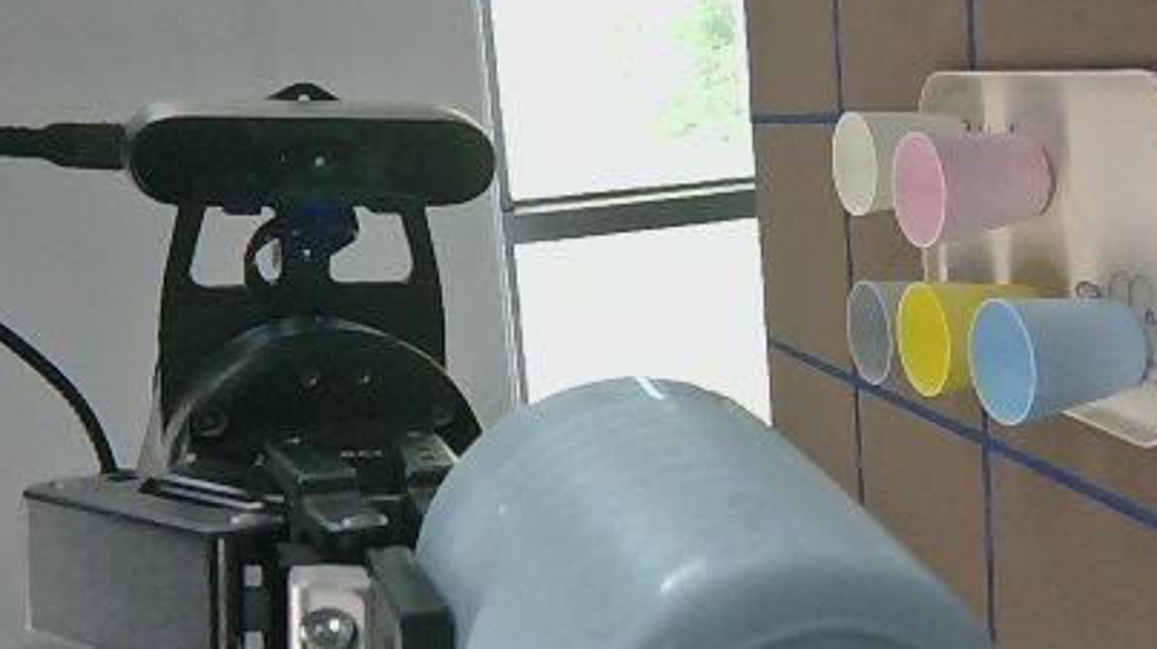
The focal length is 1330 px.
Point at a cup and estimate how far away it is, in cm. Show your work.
Position in the image: (957, 179)
Endpoints: (894, 197), (1043, 154)
Size in pixels = √((1043 - 894)² + (197 - 154)²) = 155 px
True size ≈ 10.0 cm
Depth = focal length × true size / size in pixels = 1330 × 10.0 / 155 = 85.8 cm
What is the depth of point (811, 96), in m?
1.263
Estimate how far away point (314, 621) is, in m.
0.209
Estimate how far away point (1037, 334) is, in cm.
77.2
